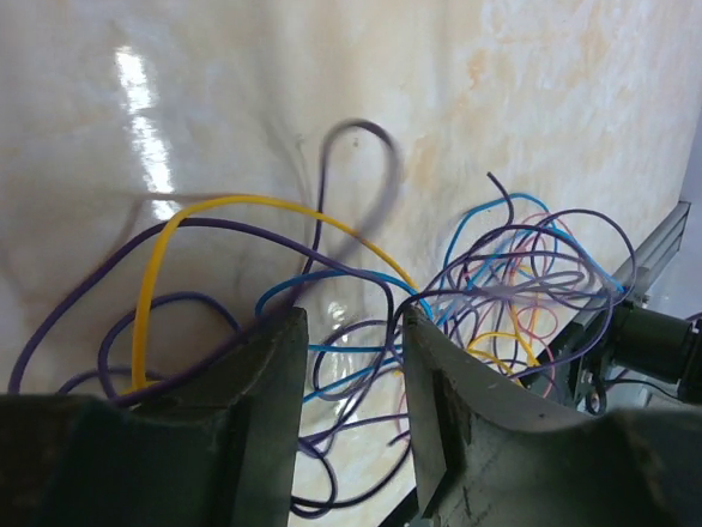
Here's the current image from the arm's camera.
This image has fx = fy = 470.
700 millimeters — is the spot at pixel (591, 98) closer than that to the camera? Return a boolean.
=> True
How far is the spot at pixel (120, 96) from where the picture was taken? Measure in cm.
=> 9.7
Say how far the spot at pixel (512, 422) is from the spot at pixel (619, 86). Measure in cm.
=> 33.8
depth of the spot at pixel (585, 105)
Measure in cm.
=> 28.3
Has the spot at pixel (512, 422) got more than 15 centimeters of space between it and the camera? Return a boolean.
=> False
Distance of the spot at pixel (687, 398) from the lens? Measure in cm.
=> 40.4
